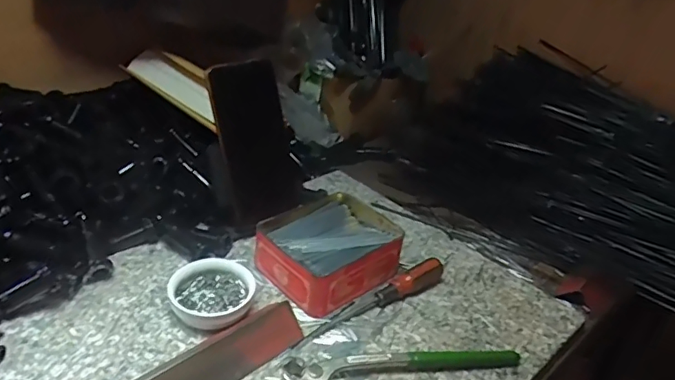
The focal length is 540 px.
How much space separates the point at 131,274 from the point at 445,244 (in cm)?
33.1

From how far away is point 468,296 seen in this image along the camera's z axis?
0.534 metres

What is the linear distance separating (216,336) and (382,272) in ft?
0.584

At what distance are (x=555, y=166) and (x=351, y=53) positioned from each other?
1.086 ft

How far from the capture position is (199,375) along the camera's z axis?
1.336 ft

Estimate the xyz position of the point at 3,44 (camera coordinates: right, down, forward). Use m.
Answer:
(-0.375, -0.163, 0.603)

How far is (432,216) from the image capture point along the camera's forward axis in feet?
2.166

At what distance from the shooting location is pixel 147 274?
510 mm

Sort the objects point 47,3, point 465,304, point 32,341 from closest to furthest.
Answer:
1. point 32,341
2. point 465,304
3. point 47,3

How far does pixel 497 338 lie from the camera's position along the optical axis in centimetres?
48.8

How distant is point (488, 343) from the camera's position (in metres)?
0.479

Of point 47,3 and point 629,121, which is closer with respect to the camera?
point 47,3

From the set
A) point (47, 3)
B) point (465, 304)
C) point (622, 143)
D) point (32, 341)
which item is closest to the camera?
point (32, 341)

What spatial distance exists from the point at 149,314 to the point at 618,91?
0.611 meters

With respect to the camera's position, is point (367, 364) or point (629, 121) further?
point (629, 121)

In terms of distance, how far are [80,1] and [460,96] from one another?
1.704 ft

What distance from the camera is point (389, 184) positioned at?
2.529 ft

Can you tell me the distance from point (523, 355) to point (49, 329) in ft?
1.325

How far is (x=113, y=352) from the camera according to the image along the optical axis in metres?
0.428

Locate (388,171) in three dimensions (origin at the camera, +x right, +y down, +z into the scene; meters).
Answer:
(0.072, -0.027, 0.768)

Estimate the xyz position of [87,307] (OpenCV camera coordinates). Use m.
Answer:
(-0.216, 0.101, 0.464)

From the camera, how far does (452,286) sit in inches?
21.45

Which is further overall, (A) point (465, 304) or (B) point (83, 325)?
(A) point (465, 304)
